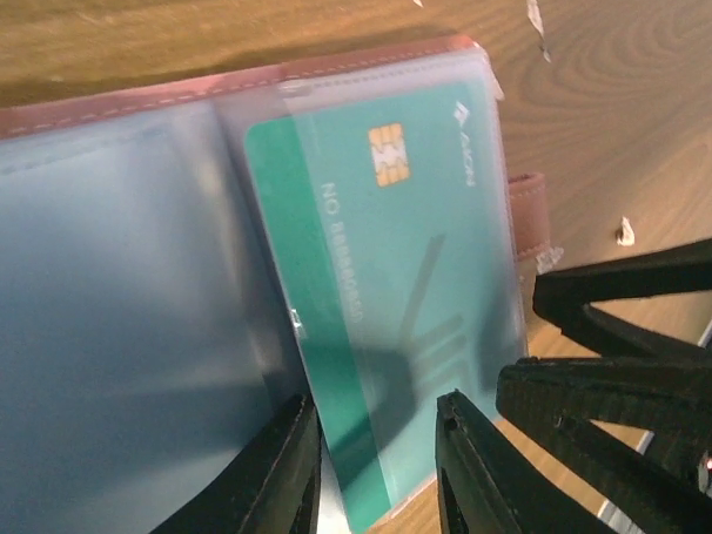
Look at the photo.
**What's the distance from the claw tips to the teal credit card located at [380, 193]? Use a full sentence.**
The straight-line distance between the gripper tips and the teal credit card is 4.7 cm.

